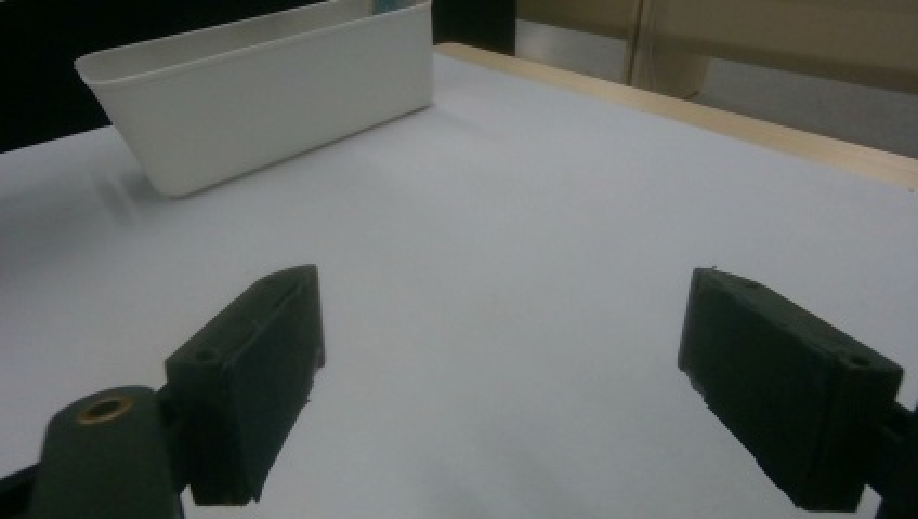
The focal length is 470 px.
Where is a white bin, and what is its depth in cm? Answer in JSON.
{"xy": [228, 96], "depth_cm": 34.7}
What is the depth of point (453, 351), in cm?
23.5
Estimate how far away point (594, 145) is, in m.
0.388
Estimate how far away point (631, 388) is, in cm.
21.2
